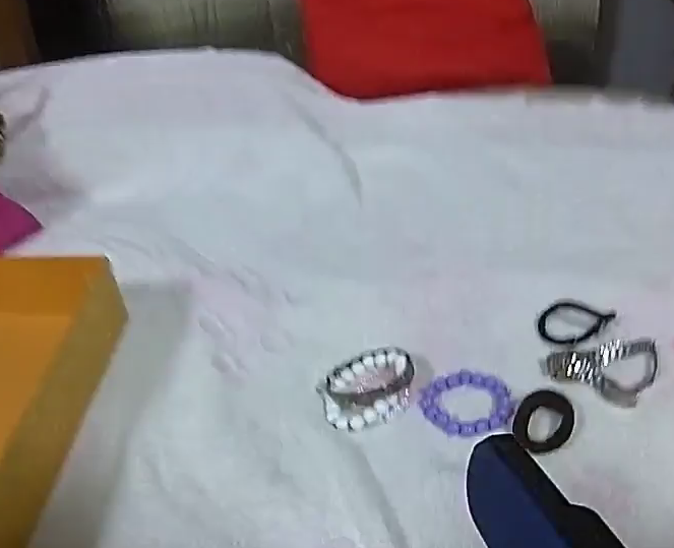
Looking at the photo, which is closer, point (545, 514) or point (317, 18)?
point (545, 514)

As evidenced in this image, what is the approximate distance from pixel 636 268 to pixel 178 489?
1.342 ft

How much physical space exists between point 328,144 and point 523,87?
1.478 feet

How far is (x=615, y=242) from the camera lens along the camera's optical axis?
53.8 centimetres

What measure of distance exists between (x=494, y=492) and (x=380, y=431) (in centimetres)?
29.2

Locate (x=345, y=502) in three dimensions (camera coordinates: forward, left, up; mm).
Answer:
(349, -9, -132)

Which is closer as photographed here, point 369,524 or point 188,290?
point 369,524

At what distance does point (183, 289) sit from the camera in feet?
1.66

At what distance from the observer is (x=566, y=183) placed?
0.63m

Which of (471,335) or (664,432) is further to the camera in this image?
(471,335)

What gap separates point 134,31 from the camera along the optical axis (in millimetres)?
1115

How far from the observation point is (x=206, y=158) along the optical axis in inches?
27.48

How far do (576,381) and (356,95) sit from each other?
2.093 feet

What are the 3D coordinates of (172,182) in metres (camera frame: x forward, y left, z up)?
(0.691, 0.186, 0.105)

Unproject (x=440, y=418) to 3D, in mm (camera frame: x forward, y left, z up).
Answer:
(398, -70, -93)

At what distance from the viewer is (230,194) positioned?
653mm

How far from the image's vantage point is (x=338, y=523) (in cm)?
33.7

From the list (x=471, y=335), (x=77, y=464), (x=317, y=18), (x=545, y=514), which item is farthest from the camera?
(x=317, y=18)

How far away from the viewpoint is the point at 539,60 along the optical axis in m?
0.97

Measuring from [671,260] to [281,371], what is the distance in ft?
1.19

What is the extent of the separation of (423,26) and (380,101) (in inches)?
5.79

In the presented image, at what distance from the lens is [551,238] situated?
0.55 metres

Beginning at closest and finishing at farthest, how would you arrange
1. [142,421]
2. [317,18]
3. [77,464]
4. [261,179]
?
[77,464] < [142,421] < [261,179] < [317,18]
